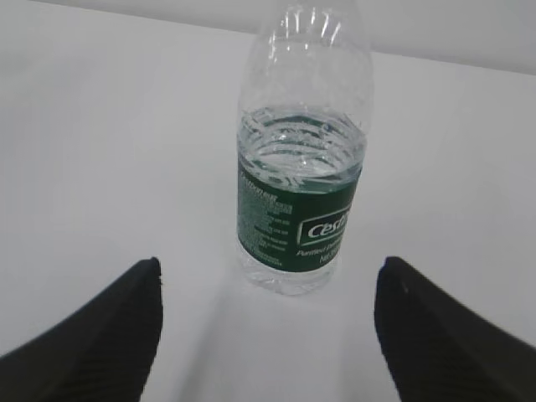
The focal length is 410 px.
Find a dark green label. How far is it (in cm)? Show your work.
Location: (291, 230)
Opposite edges: (238, 213), (344, 227)
Span in the image = sqrt((344 - 238)^2 + (227 - 213)^2) = 107 px
Actual span: about 5.4 cm
Distance = focal length * actual span / span in the image = 410 * 5.4 / 107 = 20.7 cm
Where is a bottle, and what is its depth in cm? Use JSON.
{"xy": [296, 188], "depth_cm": 17.7}
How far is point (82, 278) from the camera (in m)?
0.23
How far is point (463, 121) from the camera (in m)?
0.38
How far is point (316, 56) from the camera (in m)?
0.47
